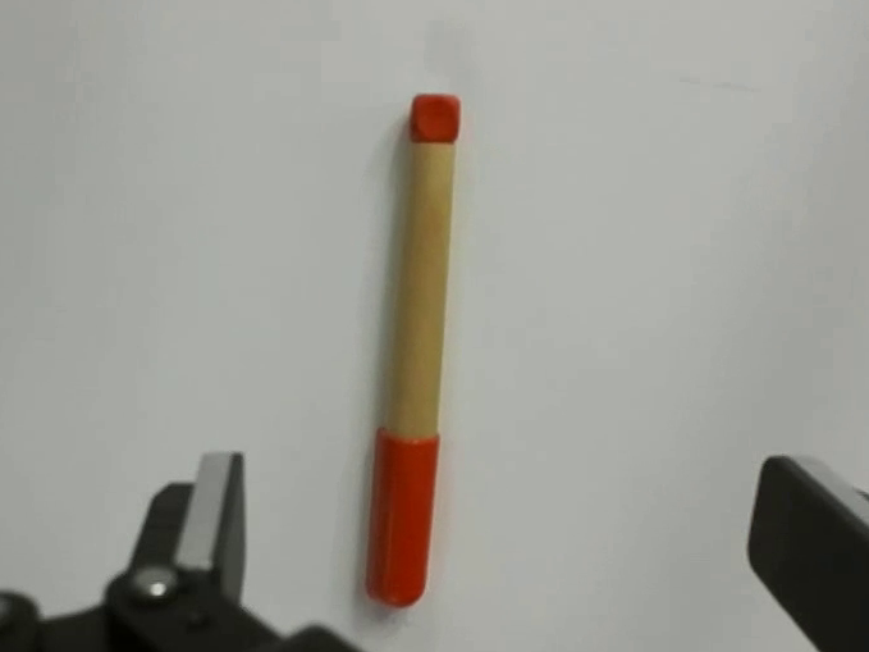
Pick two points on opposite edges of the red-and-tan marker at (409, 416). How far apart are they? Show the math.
Real size ≈ 13.8 cm
Edges: (392, 606), (439, 94)
Apparent size = sqrt((439 - 392)^2 + (606 - 94)^2) = 514 px
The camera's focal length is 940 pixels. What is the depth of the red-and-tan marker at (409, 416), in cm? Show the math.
Depth = focal length * real size / apparent size = 940 * 13.8 / 514 = 25.2 cm
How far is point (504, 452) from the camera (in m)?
0.27
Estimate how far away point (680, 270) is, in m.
0.25
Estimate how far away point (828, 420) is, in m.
0.25
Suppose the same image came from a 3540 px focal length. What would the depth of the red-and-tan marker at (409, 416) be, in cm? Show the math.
Depth = focal length * real size / apparent size = 3540 * 13.8 / 514 = 95.0 cm
